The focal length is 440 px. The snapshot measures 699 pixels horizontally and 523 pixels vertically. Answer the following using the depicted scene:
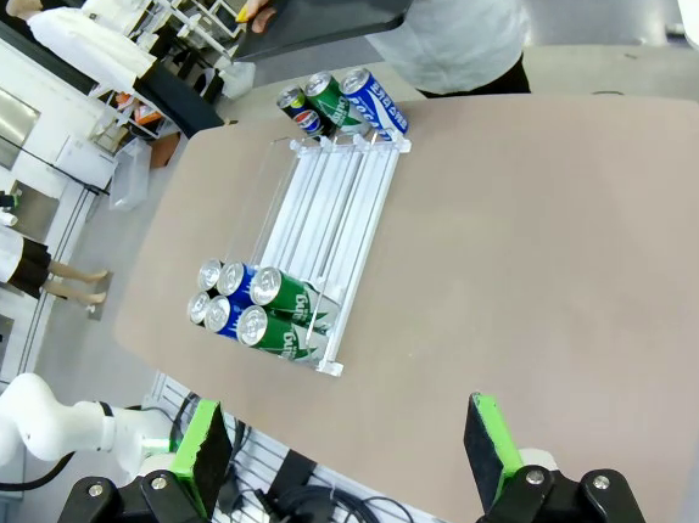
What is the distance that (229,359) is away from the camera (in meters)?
0.743

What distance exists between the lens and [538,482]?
8.5cm

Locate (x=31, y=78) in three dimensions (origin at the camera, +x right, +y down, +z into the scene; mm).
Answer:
(-3155, -1825, 3320)

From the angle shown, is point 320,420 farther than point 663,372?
Yes

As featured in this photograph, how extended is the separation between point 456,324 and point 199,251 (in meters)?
0.594

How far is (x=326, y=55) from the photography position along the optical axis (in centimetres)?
254.4

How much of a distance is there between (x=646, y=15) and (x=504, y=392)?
193.9 centimetres

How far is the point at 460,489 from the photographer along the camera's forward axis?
458 mm

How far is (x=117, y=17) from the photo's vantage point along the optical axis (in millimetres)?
2277

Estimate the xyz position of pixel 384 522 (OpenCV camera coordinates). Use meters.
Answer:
(0.055, 0.421, 0.630)

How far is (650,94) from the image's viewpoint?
133.5cm

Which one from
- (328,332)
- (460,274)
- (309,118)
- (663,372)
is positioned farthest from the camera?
(309,118)

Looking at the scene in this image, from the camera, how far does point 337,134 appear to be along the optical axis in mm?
790

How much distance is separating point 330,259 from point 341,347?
0.141 metres

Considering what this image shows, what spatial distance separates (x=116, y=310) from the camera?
293.5 centimetres

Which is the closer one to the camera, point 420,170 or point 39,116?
point 420,170

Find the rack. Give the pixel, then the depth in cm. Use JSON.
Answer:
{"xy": [331, 215], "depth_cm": 71.9}

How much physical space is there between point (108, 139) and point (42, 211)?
1025mm
